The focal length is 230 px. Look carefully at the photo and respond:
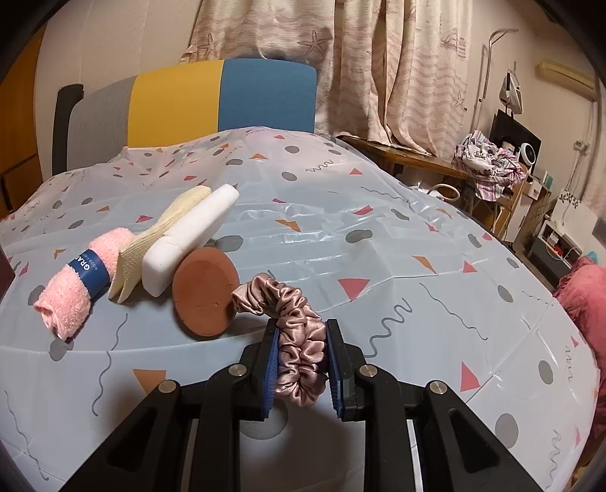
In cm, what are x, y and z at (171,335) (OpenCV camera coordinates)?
(-9.0, 5.0, 13.9)

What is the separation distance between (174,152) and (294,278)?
0.678 meters

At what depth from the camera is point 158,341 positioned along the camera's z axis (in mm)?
134

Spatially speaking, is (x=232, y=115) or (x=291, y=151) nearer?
(x=291, y=151)

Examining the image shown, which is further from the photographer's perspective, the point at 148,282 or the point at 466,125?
the point at 466,125

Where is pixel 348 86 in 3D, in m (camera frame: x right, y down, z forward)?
(0.207, -0.781, 0.787)

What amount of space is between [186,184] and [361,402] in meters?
0.431

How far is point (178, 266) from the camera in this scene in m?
0.138

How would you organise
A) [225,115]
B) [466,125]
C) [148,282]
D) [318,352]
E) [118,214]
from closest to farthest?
[318,352], [148,282], [118,214], [225,115], [466,125]

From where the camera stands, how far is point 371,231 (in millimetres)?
270

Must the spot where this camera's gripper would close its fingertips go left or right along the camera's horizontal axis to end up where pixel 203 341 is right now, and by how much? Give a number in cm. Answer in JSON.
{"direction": "left", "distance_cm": 6.6}

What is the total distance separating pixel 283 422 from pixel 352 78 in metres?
1.111

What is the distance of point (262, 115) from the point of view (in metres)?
0.732

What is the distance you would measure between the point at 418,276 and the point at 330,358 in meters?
0.166

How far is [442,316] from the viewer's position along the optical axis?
0.578ft

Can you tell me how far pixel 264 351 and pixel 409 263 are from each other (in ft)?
0.640

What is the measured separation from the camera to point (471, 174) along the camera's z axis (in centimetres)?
107.7

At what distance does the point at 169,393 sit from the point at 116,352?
10.4 centimetres

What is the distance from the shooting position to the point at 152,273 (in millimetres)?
123

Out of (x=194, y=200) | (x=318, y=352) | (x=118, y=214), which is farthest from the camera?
(x=118, y=214)

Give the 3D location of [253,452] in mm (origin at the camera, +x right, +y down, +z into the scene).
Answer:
(-24, 97, 89)

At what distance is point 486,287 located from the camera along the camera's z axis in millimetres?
217

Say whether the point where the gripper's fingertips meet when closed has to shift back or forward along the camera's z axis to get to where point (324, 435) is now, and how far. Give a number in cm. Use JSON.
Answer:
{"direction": "back", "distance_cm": 2.8}

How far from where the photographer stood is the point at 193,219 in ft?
0.471

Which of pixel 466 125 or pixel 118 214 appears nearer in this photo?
pixel 118 214

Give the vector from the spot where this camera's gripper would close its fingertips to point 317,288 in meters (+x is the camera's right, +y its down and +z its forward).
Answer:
(0.012, -0.017, 0.062)

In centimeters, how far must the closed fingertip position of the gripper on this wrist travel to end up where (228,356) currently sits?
5.2
